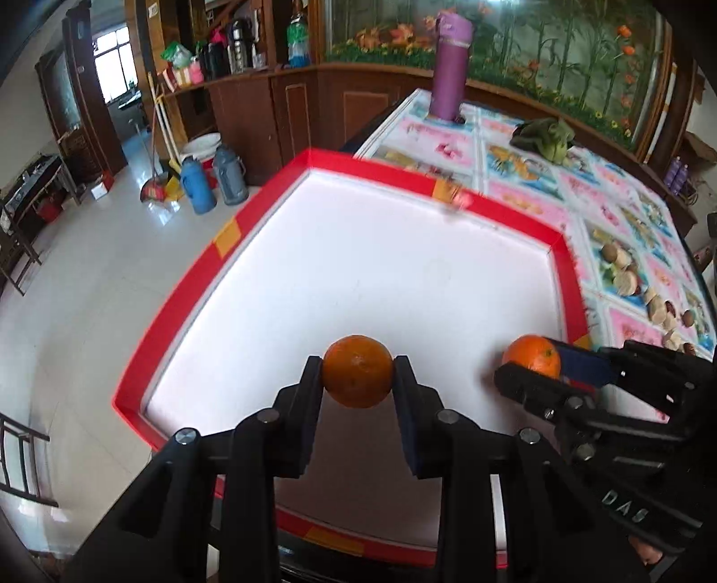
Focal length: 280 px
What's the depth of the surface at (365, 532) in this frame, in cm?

Roughly 9.9 cm.

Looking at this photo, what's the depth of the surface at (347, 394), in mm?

Roughly 112 mm.

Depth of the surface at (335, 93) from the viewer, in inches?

Roughly 43.6 in.

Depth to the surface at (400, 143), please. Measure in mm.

Roughly 326 mm.

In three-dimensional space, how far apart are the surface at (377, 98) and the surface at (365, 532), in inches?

Roughly 57.0 in.

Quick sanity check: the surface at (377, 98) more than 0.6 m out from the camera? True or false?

True.

